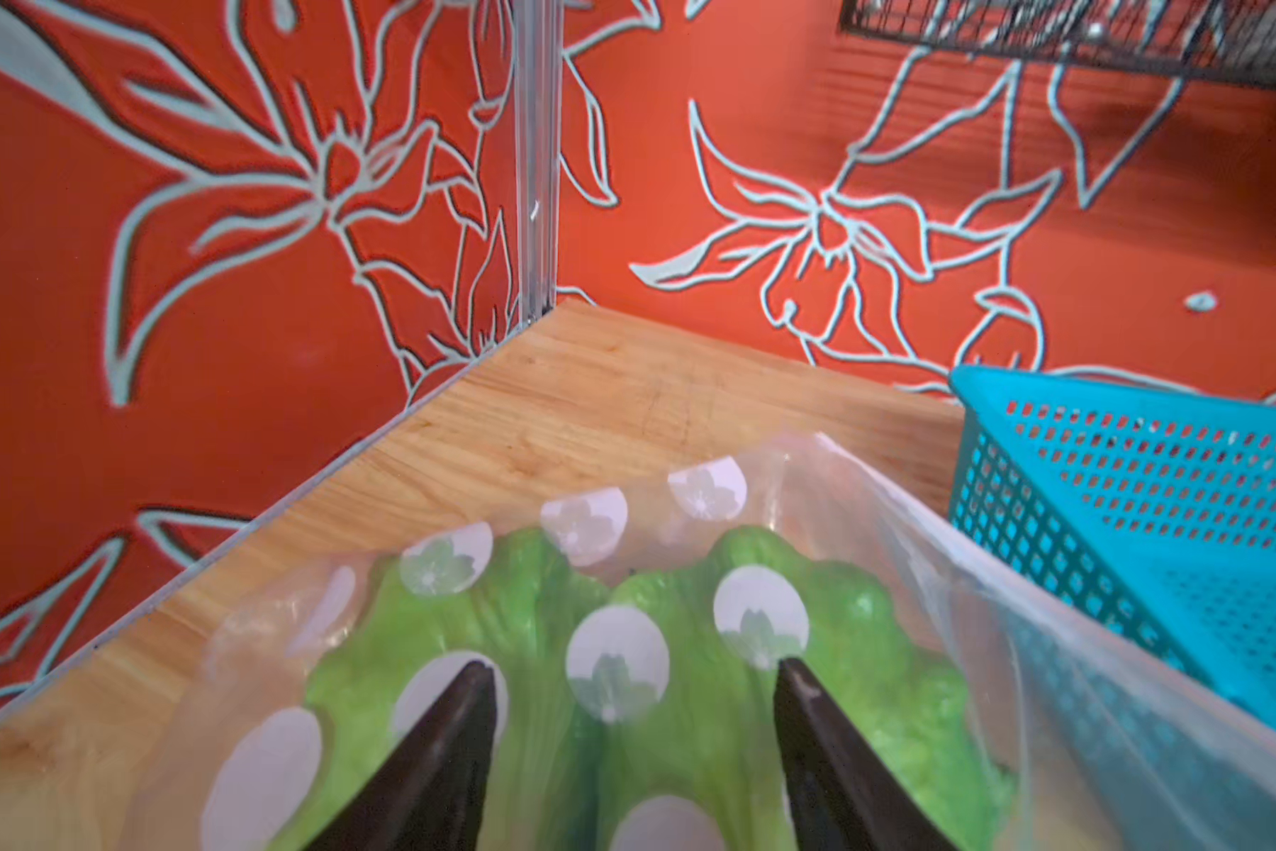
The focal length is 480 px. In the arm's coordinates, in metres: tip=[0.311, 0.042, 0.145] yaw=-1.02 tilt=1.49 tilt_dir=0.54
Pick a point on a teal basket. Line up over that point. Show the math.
Teal basket: pixel (1132, 494)
Spot straight below the gripper: below the image
Error right in the image ~ 0.350 m
Error up in the image ~ 0.191 m
Image right, in the arm's axes = (cos(yaw), sin(yaw)) = (cos(-1.02), sin(-1.02)) = (0.523, -0.852)
Image up, in the arm's axes = (-sin(yaw), cos(yaw)) = (0.852, 0.523)
Move = error right * image right + error up * image up = 0.350 * (0.523, -0.852) + 0.191 * (0.852, 0.523) = (0.346, -0.198) m
Target = tip + move = (0.311, 0.042) + (0.346, -0.198) = (0.657, -0.156) m
Distance to move = sqrt(0.346**2 + (-0.198)**2) = 0.399 m
Already lined up (within 0.02 m)? 0.399 >= 0.02, so no
